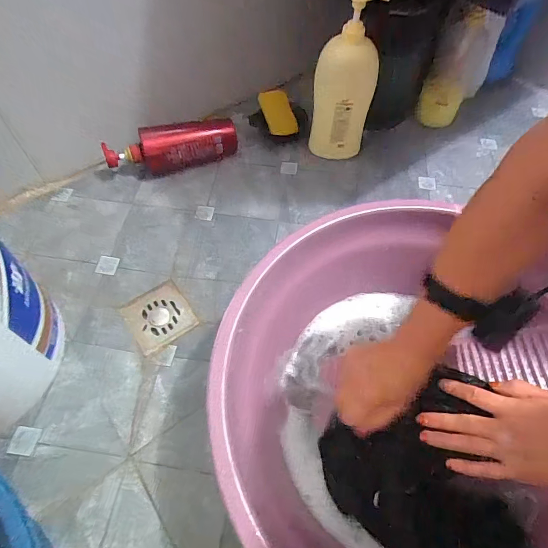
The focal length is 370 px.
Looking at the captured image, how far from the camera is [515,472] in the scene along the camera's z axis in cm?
37.7

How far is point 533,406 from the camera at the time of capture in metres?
0.39

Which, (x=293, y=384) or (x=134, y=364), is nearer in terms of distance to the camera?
(x=293, y=384)

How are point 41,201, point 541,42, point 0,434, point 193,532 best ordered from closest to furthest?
point 193,532
point 0,434
point 41,201
point 541,42

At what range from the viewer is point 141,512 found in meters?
0.46

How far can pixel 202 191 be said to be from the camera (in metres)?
0.76

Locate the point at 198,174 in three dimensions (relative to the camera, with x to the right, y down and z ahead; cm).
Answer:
(-16.0, -20.9, 78.3)

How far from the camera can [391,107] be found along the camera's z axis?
0.83 meters

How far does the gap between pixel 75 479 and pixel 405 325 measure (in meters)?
0.46

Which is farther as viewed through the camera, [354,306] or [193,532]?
[354,306]

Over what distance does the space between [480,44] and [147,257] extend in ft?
2.53

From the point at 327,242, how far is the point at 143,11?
0.58 metres

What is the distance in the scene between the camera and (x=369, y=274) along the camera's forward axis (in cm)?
56.3

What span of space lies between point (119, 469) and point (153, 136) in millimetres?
574

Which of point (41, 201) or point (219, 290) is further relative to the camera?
point (41, 201)

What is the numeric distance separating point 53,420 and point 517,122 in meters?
1.11

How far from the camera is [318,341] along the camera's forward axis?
55.0cm

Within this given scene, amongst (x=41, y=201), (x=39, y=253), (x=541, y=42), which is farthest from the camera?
(x=541, y=42)

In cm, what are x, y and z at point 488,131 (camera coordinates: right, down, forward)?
(49.8, -33.0, 86.3)

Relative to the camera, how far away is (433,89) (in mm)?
806

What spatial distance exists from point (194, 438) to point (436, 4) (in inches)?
31.05

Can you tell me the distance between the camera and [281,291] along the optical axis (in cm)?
49.9

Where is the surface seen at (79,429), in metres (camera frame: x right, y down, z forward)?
(-0.267, 0.214, 0.510)
